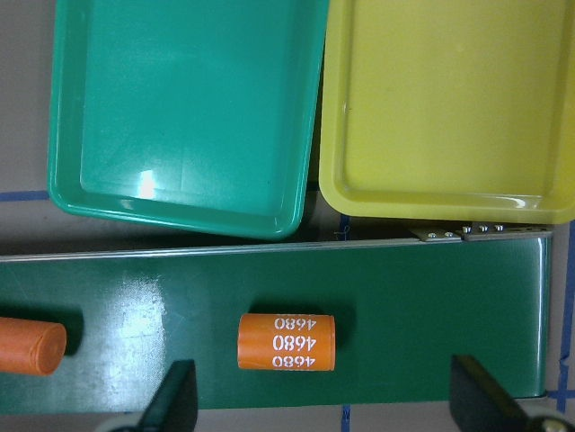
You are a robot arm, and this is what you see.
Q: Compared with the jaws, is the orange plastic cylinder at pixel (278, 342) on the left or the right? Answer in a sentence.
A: With the gripper as reference, the orange plastic cylinder at pixel (278, 342) sits to the left.
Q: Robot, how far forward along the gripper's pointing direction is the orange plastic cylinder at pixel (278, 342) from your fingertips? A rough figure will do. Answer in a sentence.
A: Along where the gripper points, the separation between its tips and the orange plastic cylinder at pixel (278, 342) is 7 in.
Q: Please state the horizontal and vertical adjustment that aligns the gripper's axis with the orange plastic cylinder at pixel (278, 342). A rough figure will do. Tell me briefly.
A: It's 1 in left and 3 in down.
